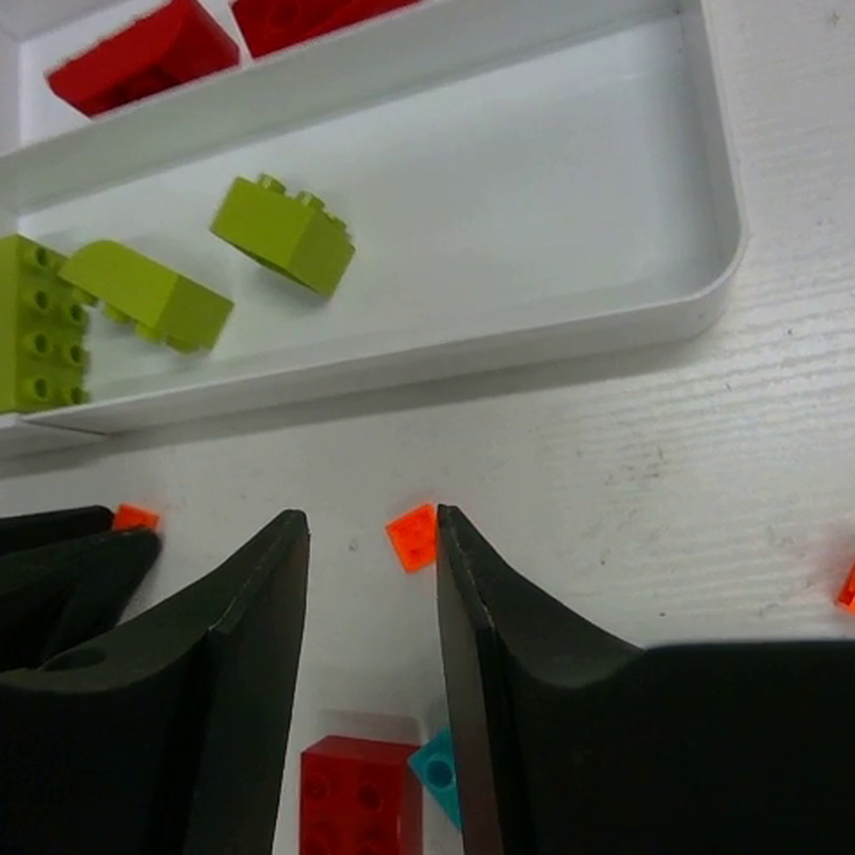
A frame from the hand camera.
1. How far am I from the small teal brick at pixel (x=433, y=765), measured at the fingertips?
1. 83mm
2. 42mm
1
2. How far must the jaws travel forward to reach the level of the white tray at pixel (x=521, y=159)?
1. 203mm
2. 123mm
2
3. Side of the white tray with respect to the end effector: left or right?
1. right
2. left
1
